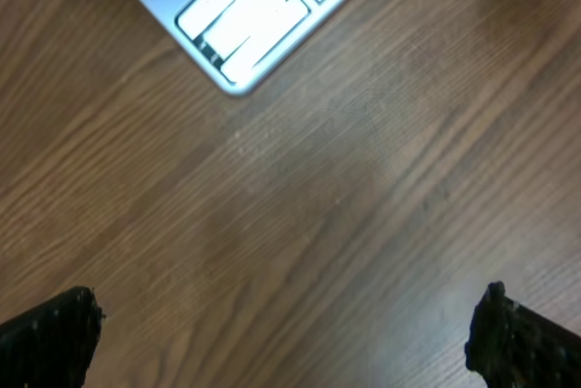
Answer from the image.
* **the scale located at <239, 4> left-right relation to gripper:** Left
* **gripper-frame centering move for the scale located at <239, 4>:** 3 centimetres to the left, 6 centimetres up
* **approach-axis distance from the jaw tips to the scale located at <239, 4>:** 19 centimetres
